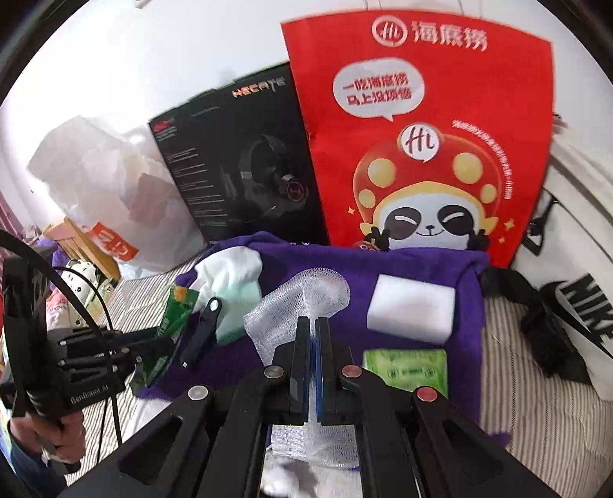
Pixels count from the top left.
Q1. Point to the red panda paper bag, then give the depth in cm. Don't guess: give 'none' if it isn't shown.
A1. 421,125, 16.3 cm

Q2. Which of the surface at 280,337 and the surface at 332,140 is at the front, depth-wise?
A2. The surface at 280,337 is closer to the camera.

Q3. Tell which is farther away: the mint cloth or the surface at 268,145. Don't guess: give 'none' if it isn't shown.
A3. The mint cloth is farther.

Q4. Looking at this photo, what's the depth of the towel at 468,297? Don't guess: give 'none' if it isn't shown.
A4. Depth: 19.1 cm.

